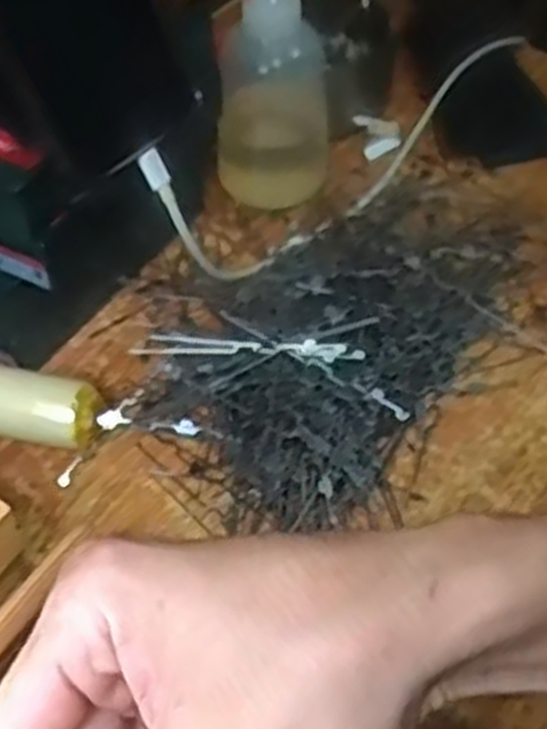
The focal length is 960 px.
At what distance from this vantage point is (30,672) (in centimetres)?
23.6

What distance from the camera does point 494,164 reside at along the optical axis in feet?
1.90

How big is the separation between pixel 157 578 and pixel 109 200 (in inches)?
12.71

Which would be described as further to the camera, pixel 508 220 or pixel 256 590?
pixel 508 220

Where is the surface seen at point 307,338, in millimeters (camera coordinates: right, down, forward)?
(16, -13, 464)

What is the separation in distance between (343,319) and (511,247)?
4.62 inches

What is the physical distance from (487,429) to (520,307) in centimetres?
8.1

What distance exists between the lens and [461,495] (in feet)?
1.41

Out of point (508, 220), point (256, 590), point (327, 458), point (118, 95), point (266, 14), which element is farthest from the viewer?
point (508, 220)

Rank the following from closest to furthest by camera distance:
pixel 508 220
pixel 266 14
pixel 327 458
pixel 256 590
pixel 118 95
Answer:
pixel 256 590 < pixel 118 95 < pixel 327 458 < pixel 266 14 < pixel 508 220

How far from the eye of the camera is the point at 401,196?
55.5 centimetres

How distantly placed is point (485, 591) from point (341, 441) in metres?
0.22

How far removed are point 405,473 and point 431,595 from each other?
21.3 centimetres

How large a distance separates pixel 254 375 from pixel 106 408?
72mm

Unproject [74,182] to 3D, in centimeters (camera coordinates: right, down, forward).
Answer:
(-8.1, -7.4, 39.0)

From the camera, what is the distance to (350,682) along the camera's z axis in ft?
0.71

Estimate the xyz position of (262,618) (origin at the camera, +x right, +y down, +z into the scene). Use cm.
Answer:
(-0.3, 5.8, 22.3)

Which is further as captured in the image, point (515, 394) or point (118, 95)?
point (515, 394)

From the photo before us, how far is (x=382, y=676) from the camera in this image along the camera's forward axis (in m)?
0.22

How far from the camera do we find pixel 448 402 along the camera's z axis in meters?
0.46

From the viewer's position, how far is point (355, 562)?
234 mm

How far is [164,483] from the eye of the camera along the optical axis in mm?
435
